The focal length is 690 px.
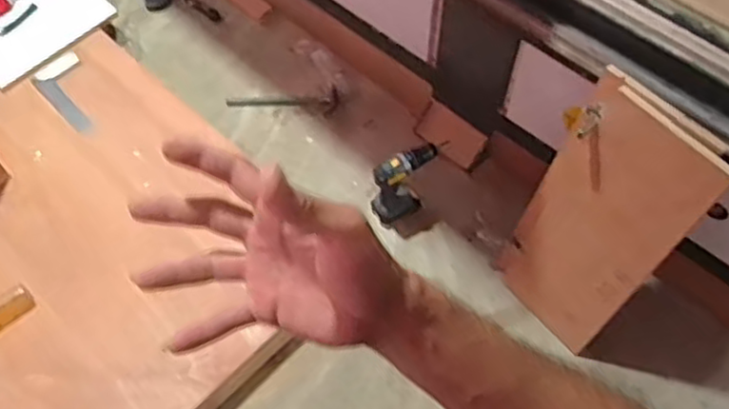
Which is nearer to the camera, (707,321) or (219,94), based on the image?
(707,321)

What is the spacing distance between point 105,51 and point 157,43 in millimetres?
190

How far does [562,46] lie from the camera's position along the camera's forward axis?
1.291 meters

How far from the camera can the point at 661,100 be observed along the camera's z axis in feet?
3.917

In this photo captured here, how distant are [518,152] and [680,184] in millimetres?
544

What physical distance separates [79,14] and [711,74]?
65.89 inches

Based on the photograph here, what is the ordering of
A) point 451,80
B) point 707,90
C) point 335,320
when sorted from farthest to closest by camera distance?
point 451,80
point 707,90
point 335,320

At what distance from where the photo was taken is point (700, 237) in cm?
144.1

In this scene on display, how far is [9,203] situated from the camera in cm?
171.1

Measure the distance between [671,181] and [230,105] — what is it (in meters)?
1.218

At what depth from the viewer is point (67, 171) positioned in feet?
5.724

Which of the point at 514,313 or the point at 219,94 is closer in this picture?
the point at 514,313

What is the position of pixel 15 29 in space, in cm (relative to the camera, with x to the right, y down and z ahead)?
(-101.6, -51.1, 198.3)

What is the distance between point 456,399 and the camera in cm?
45.3

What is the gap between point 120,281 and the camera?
5.149 feet

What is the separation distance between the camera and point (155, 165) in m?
1.732

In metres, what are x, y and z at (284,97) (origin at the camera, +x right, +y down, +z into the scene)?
(-0.230, -0.305, 1.956)

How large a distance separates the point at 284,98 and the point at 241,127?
14.8 cm

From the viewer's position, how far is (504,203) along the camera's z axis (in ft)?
5.814

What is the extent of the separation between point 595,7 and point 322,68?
0.927 meters

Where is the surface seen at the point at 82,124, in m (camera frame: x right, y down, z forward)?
(-0.753, -0.214, 1.820)

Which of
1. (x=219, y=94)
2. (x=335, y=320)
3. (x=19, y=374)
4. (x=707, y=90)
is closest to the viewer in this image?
(x=335, y=320)
